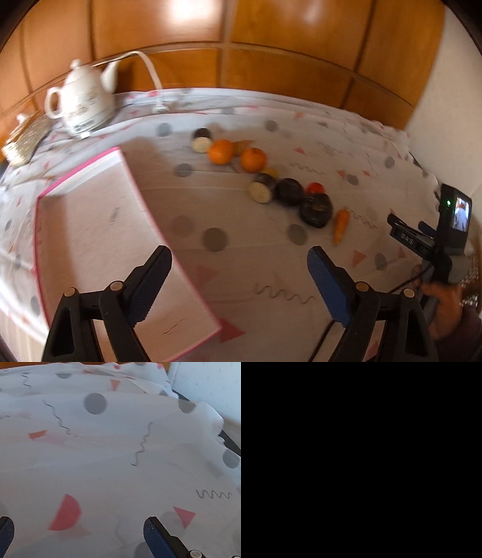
1. What's the z-distance of the spot at pixel (192, 541) from the camera? Reply in plain English.
The image puts the spot at pixel (192, 541) at a depth of 145 mm.
2. Check whether the distance from the camera to the spot at pixel (28, 379) is below 200 mm. True or false?
False.
3. Of the spot at pixel (59, 365) and the spot at pixel (16, 463), which has the smaller depth? Reply in plain English.
Looking at the spot at pixel (59, 365) and the spot at pixel (16, 463), what sits nearer the lens is the spot at pixel (16, 463).
4. Need depth of the spot at pixel (152, 495) from the camera. Reply in plain English.
The distance from the camera to the spot at pixel (152, 495) is 173 mm.
5. Taking depth into account, what's the distance between the spot at pixel (28, 379) and the spot at pixel (152, 495)? Reply in plain English.
A straight line from the spot at pixel (28, 379) to the spot at pixel (152, 495) would be 276 mm long.
6. Estimate the true distance between the spot at pixel (16, 463) and the spot at pixel (59, 365). Reply in plain English.
The distance separating the spot at pixel (16, 463) and the spot at pixel (59, 365) is roughly 314 mm.
7. At what distance from the camera does the spot at pixel (209, 460) appear? Reply in plain English.
In camera coordinates, the spot at pixel (209, 460) has a depth of 245 mm.
